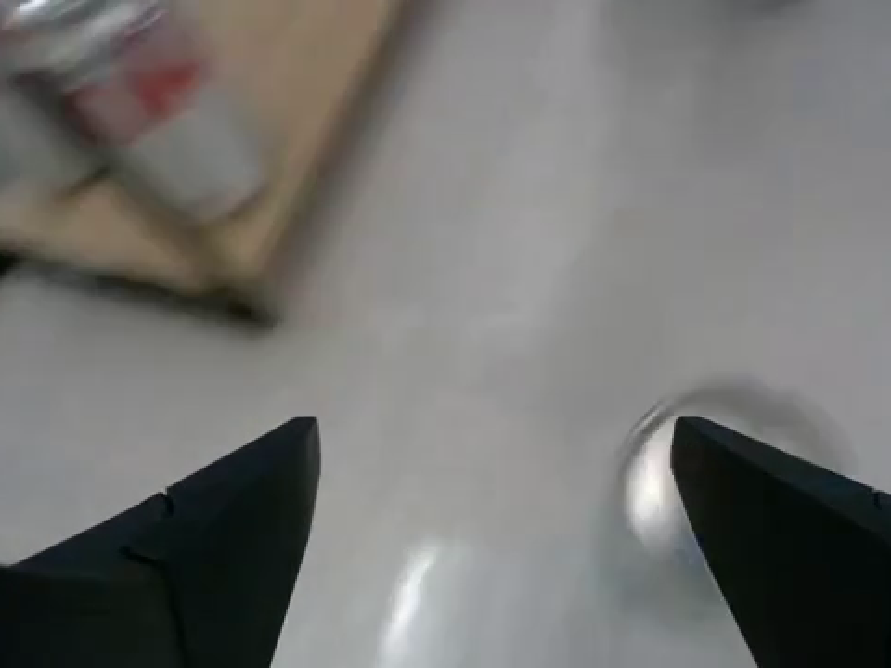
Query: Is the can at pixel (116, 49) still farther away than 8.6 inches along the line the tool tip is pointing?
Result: no
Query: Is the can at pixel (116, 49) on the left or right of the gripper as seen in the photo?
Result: That's left.
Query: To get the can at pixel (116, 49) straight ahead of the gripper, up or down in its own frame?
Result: Go up.
